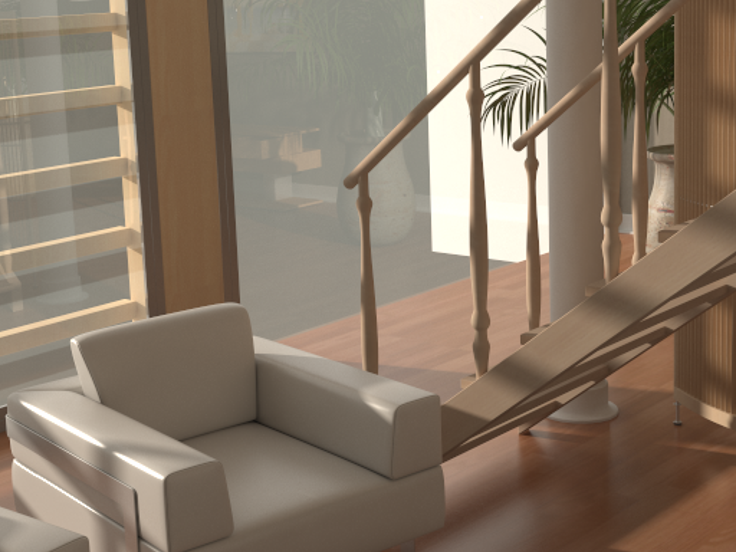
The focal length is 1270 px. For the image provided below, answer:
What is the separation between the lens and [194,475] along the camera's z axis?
3022 millimetres

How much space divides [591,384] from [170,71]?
2237 millimetres

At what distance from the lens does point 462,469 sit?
14.9 feet

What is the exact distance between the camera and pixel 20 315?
501 cm

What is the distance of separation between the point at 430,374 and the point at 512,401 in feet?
6.36

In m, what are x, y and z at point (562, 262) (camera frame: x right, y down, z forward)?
(0.73, -0.05, 4.90)

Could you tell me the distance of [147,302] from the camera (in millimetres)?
5520

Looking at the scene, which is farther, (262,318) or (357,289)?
(357,289)

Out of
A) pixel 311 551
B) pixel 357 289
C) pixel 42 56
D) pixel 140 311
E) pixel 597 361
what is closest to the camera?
pixel 311 551

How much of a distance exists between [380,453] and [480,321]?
51 cm

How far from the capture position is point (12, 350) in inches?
197

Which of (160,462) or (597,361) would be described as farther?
(597,361)

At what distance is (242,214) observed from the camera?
19.4 feet

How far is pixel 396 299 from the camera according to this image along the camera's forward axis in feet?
22.6

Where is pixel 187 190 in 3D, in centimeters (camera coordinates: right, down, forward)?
(-80, -38, 562)

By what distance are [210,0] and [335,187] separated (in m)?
1.25

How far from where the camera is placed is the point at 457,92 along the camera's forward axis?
7.11 meters

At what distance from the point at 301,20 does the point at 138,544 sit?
352 centimetres

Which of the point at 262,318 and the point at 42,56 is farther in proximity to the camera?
the point at 262,318

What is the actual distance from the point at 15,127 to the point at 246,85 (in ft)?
4.28

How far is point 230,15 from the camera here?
572 centimetres

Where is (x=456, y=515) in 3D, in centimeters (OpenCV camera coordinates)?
(28, 76, 415)

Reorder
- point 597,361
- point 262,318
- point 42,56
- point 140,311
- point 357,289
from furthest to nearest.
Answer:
point 357,289, point 262,318, point 140,311, point 42,56, point 597,361
